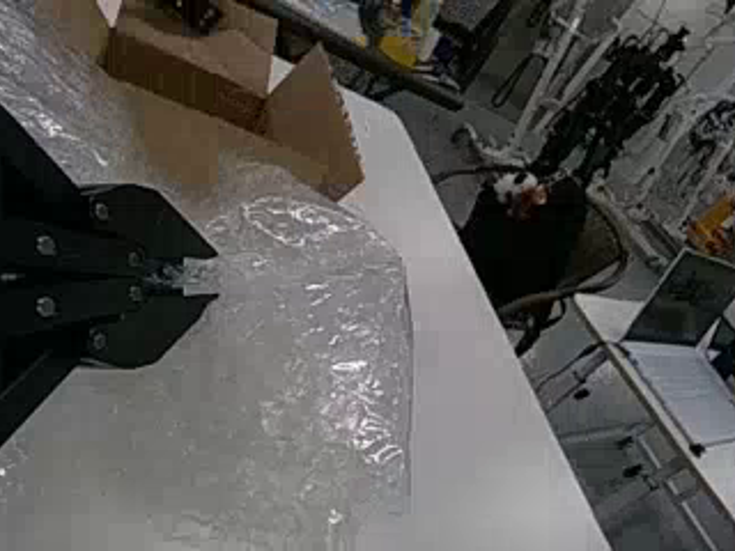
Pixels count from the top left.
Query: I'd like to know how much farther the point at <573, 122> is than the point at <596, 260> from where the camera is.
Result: 138.8 centimeters.
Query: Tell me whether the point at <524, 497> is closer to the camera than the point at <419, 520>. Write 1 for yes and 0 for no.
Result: 0
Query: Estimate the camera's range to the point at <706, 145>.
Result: 338.1 centimeters.
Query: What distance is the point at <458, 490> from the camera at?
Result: 41.3 centimeters.
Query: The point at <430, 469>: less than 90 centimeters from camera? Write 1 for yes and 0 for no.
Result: 1
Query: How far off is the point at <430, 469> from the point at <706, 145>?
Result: 398.6 centimeters.
